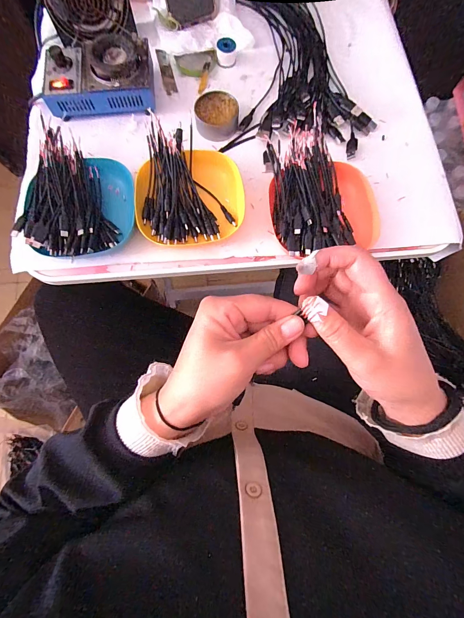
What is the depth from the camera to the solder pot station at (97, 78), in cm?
43.0
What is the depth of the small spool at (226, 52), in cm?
46.3
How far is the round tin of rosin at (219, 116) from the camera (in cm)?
43.3
